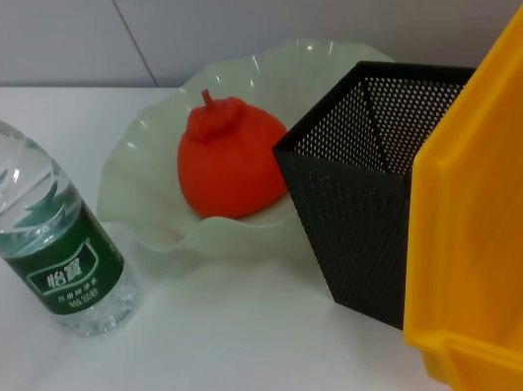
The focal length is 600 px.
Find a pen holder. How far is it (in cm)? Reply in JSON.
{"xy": [365, 195], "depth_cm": 24.6}
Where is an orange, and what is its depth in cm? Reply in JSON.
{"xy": [232, 166], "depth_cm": 39.8}
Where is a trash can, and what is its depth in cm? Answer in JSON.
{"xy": [474, 246], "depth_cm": 23.4}
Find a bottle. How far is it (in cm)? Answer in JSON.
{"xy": [48, 236], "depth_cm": 34.1}
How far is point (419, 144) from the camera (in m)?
0.30
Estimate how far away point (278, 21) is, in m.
0.52
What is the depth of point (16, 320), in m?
0.44
